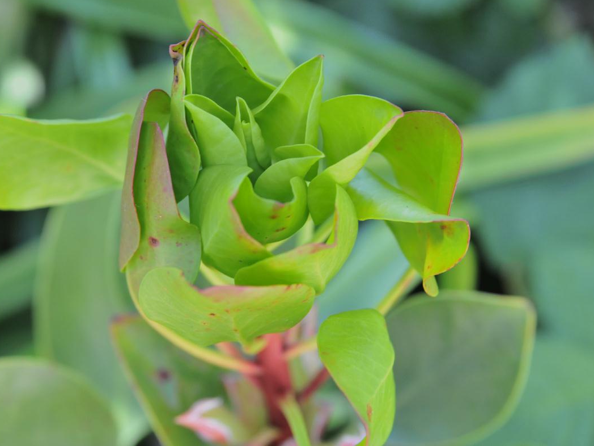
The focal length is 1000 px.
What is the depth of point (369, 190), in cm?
24.6
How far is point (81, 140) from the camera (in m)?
0.269
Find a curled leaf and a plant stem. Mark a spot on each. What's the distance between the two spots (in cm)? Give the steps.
Curled leaf: at (153, 202), depth ≈ 22.9 cm
Plant stem: at (198, 349), depth ≈ 29.3 cm
Difference across the image ≈ 4.4 cm
Depth difference = 29.3 − 22.9 = 6.4 cm
Straight-line distance = √(difference across the image² + depth difference²) = √(4.4² + 6.4²) = 7.8 cm
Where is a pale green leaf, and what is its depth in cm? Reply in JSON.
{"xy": [221, 307], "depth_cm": 22.7}
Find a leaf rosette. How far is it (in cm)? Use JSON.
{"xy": [271, 193], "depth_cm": 24.0}
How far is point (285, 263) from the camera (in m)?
0.224
